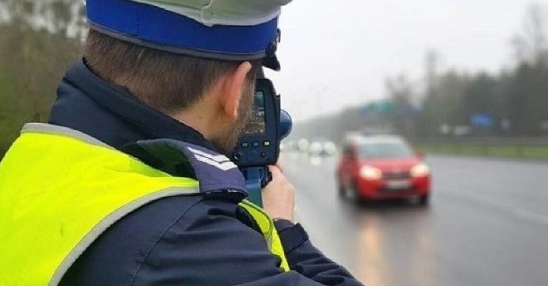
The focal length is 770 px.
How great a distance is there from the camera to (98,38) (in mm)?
1235

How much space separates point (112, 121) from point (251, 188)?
31 cm

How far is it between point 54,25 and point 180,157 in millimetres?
809

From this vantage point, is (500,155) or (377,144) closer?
(377,144)

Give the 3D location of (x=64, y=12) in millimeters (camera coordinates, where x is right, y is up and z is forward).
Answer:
(-481, 299, 1778)

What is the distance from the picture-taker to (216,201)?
108 cm

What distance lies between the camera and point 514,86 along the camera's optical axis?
2387 inches

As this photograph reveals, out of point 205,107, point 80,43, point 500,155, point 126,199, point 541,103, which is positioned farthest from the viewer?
point 541,103

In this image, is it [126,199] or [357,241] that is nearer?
[126,199]

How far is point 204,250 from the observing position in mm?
1013

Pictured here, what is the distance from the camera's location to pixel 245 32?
3.90 feet

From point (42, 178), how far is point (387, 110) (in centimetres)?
372

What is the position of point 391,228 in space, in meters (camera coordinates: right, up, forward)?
(1.89, -1.37, 12.29)

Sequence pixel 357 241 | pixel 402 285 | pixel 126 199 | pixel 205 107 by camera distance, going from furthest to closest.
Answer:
pixel 357 241 → pixel 402 285 → pixel 205 107 → pixel 126 199

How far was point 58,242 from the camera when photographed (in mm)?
1042

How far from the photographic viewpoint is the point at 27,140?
1214 mm

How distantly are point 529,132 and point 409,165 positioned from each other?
4491 cm

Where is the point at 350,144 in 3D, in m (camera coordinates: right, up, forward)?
(1.71, -0.03, 17.17)

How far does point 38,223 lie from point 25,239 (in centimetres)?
3

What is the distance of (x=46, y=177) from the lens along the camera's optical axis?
1119 mm

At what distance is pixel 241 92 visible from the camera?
123cm

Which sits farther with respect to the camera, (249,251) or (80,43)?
(80,43)

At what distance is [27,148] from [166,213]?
0.30m
